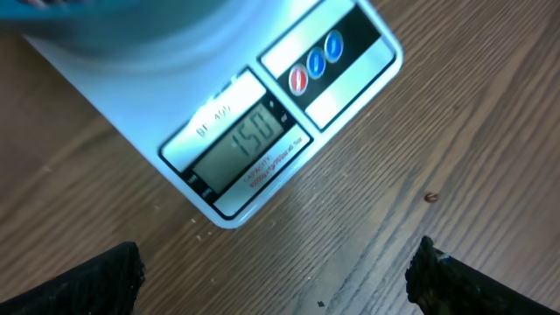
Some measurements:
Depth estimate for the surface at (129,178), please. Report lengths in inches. 6.6 inches.
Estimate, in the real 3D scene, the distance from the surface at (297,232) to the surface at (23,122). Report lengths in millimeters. 173 millimeters.
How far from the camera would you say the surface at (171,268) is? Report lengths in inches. 6.7 inches.
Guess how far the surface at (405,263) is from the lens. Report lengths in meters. 0.186 meters.
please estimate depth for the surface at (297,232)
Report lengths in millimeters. 178 millimeters.
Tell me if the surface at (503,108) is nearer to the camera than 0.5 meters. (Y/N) Y.
